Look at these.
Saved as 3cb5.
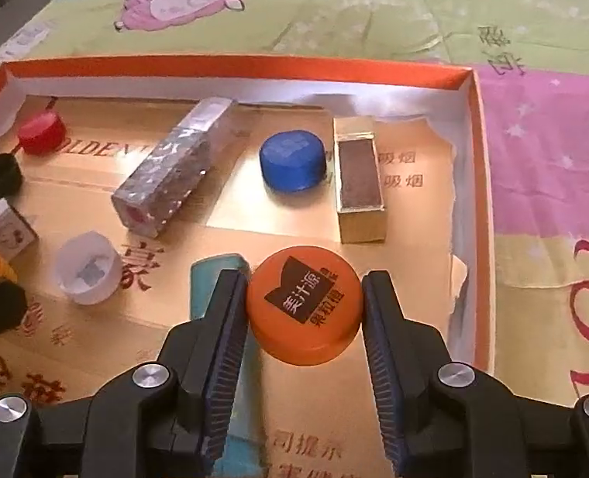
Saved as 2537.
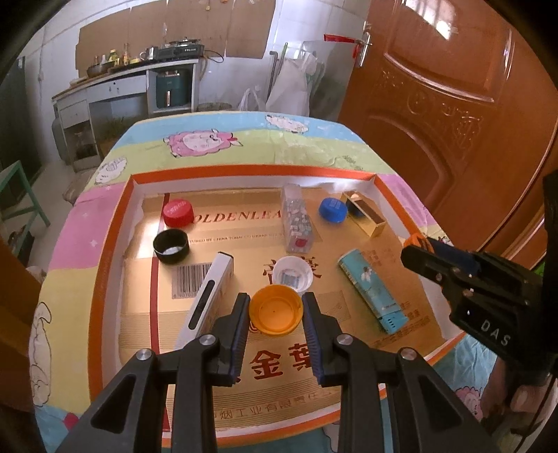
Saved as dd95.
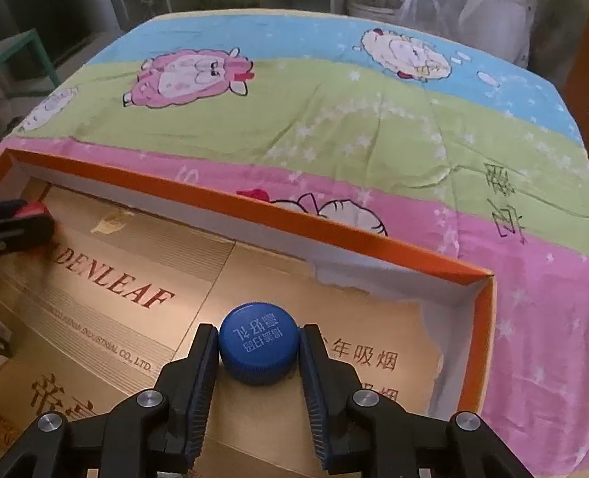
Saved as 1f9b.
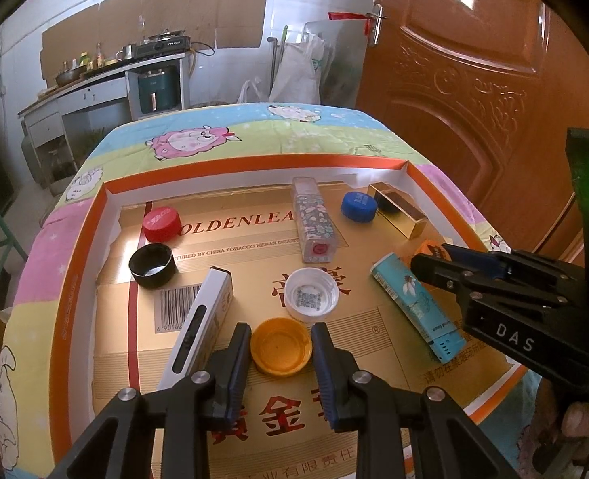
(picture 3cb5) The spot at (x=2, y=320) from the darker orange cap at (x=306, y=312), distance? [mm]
107 mm
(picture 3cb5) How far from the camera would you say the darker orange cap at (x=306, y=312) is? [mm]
116 mm
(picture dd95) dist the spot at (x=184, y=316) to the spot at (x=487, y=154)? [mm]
211 mm
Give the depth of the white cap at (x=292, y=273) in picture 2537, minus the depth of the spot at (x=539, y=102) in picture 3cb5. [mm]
-73 mm
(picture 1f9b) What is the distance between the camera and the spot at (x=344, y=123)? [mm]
406 mm
